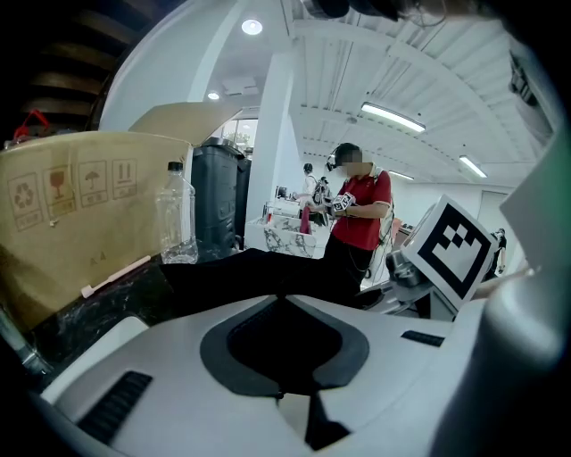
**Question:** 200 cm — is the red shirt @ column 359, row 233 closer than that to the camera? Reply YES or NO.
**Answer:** YES.

